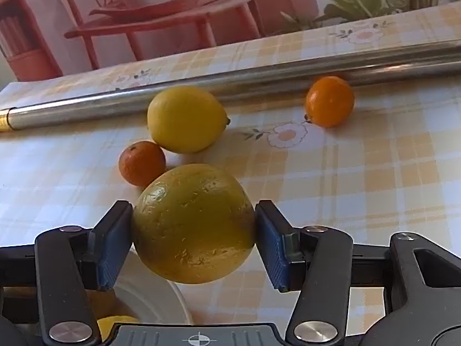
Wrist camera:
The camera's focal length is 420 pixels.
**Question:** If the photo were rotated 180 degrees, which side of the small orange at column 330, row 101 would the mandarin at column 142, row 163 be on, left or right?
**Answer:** Right

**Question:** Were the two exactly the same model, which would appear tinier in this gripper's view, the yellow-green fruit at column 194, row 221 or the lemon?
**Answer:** The lemon

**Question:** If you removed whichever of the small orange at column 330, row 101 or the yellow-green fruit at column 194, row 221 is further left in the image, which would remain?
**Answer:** The small orange

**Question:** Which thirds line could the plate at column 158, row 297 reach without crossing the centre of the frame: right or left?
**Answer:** Left

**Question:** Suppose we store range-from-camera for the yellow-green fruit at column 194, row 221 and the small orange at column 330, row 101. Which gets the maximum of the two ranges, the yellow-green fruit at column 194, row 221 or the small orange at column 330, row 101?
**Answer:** The small orange

